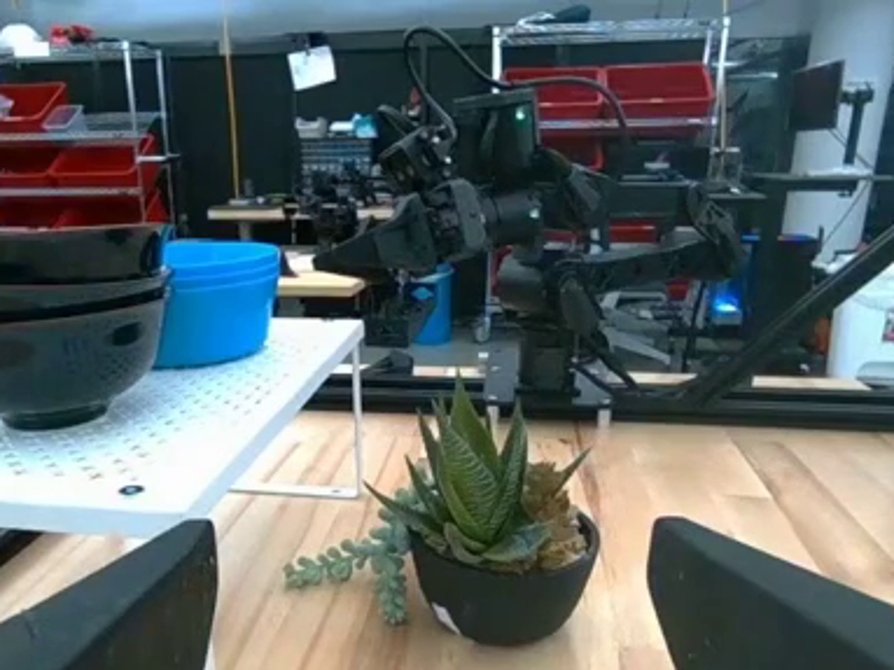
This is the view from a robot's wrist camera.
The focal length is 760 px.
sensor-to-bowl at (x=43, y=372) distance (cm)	30.6
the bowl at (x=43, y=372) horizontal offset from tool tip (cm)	left: 14.5
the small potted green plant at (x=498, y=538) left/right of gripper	right
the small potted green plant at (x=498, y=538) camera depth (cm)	37.8
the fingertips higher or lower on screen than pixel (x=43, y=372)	lower
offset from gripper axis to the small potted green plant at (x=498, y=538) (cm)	right: 5.2, down: 12.5
